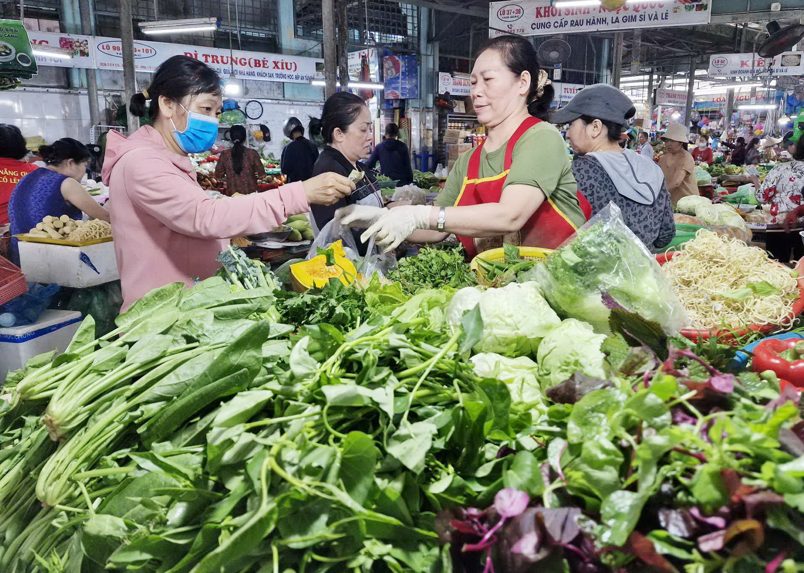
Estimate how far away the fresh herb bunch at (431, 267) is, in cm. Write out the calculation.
Edge pixels: (387, 275), (469, 266)
Real size ≈ 31.2 cm
Apparent size = sqrt((469 - 387)^2 + (275 - 266)^2) = 82 px
Focal length ≈ 580 px
Distance = focal length * real size / apparent size = 580 * 31.2 / 82 = 220.7 cm
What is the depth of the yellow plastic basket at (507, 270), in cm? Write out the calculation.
Edge pixels: (473, 272), (552, 250)
Real size ≈ 28.8 cm
Apparent size = sqrt((552 - 473)^2 + (272 - 250)^2) = 82 px
Distance = focal length * real size / apparent size = 580 * 28.8 / 82 = 203.7 cm
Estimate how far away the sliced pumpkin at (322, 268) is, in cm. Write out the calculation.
Edge pixels: (293, 290), (350, 259)
Real size ≈ 25.2 cm
Apparent size = sqrt((350 - 293)^2 + (290 - 259)^2) = 65 px
Distance = focal length * real size / apparent size = 580 * 25.2 / 65 = 224.9 cm
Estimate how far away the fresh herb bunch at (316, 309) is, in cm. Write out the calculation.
Edge pixels: (280, 319), (366, 302)
Real size ≈ 24.1 cm
Apparent size = sqrt((366 - 280)^2 + (319 - 302)^2) = 88 px
Distance = focal length * real size / apparent size = 580 * 24.1 / 88 = 158.8 cm
